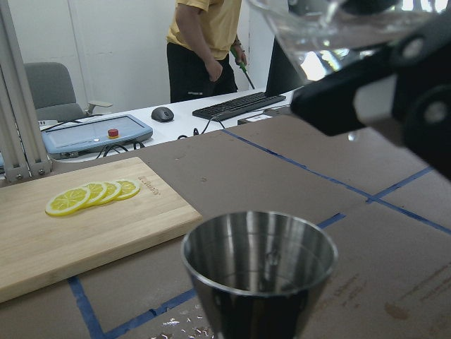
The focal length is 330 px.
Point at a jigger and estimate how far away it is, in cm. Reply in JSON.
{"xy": [261, 266], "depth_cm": 13.5}
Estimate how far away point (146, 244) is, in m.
0.378
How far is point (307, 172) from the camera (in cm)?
56.1
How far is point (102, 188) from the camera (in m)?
0.458
